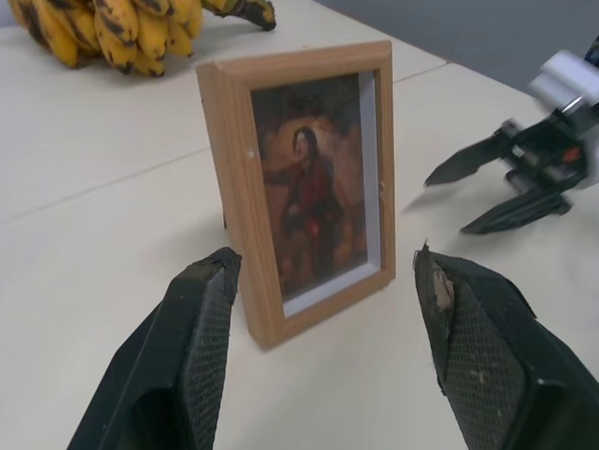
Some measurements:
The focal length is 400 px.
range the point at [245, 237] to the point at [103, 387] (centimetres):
14.2
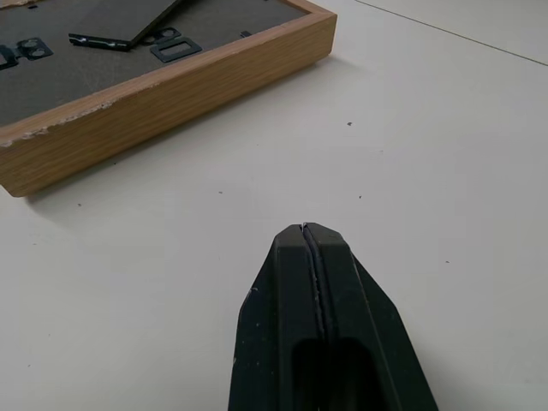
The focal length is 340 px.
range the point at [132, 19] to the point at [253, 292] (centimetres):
17.2
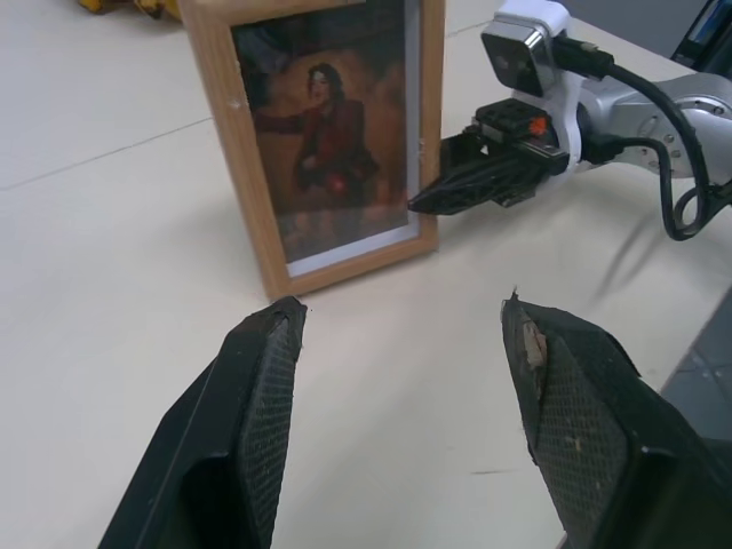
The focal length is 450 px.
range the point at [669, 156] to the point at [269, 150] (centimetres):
24.0
